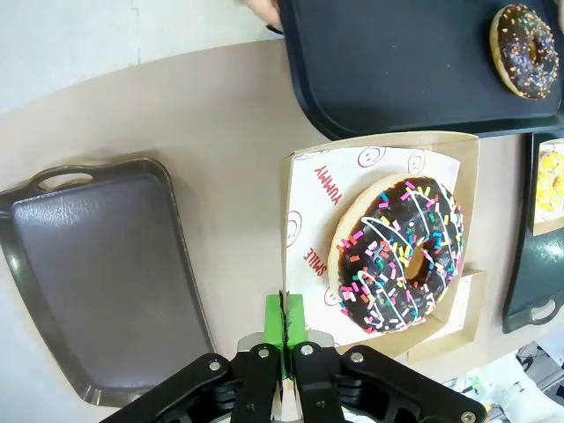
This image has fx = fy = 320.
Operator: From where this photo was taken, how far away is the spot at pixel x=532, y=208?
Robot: 370 millimetres, roughly.
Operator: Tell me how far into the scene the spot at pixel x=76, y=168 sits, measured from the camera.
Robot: The depth is 303 millimetres.
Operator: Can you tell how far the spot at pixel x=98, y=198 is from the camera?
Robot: Maybe 342 millimetres.
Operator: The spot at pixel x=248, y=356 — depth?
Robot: The camera is 100 millimetres from the spot at pixel x=248, y=356.
